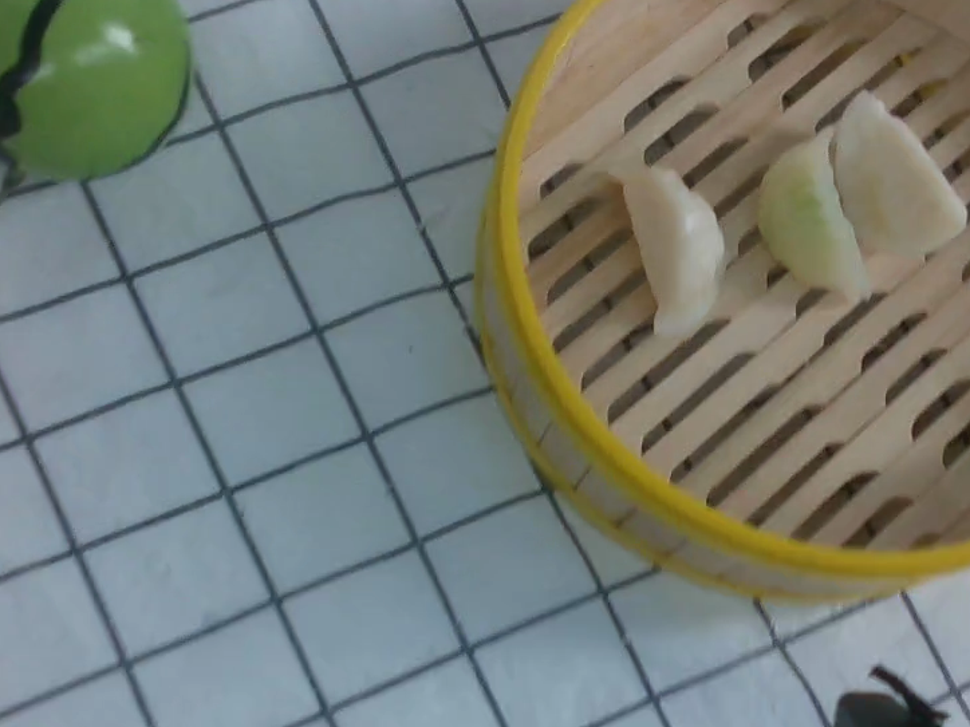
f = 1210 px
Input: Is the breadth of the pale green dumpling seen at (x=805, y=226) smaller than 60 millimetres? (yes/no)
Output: yes
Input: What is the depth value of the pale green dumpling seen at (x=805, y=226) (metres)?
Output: around 0.393 metres
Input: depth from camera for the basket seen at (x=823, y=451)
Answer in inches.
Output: around 15.7 inches
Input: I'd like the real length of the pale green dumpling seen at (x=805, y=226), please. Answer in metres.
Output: around 0.046 metres
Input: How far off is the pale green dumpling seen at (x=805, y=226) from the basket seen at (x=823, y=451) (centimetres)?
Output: around 7.4 centimetres
